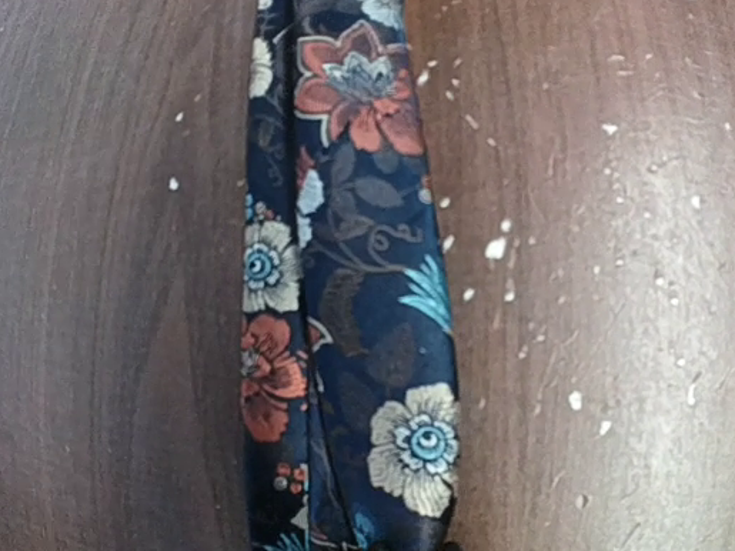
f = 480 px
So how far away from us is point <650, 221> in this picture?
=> 10.3 cm
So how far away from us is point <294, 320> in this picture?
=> 10.8 cm
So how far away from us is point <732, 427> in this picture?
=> 9.1 cm
